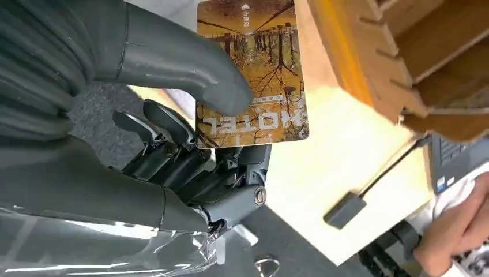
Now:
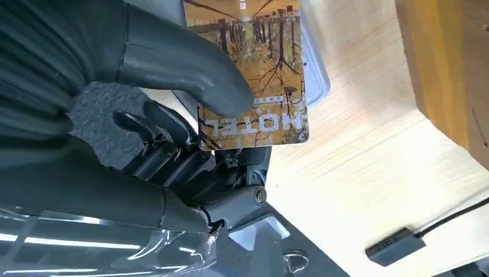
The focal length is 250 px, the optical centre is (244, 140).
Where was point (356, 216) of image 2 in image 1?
[309, 185]
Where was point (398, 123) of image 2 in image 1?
[325, 100]
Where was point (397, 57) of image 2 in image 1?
[314, 50]
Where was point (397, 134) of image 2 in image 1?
[326, 109]
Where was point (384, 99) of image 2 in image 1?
[312, 82]
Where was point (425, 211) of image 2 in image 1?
[361, 174]
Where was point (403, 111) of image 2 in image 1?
[327, 90]
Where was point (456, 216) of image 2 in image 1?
[384, 175]
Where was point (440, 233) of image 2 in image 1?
[376, 191]
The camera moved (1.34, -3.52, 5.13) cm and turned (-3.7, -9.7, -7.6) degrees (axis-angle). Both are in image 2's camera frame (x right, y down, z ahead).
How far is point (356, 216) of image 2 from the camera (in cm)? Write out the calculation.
Same point in image 1: (309, 185)
Lens distortion: small
Without the rotation = (309, 185) rotated by (3.7, 9.7, 7.6) degrees = (350, 182)
Shift in y = 182 - 216 = -34 px
Pixels from centre = 182 - 140 = 42 px
Depth = (focal length * move down - pixels from centre * move ahead) / shift = (250 * (-3.52) - 42 * 5.13) / (-34) = (-880 - 215.46) / (-34) = -1095.46 / (-34) = 32.2 cm
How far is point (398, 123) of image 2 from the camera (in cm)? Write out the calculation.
Same point in image 1: (325, 100)
Lens distortion: small
Without the rotation = (325, 100) rotated by (3.7, 9.7, 7.6) degrees = (382, 95)
Shift in y = 95 - 123 = -28 px
Pixels from centre = 95 - 140 = -45 px
Depth = (focal length * move down - pixels from centre * move ahead) / shift = (250 * (-3.52) - (-45) * 5.13) / (-28) = (-880 - (-230.85)) / (-28) = -649.15 / (-28) = 23.2 cm
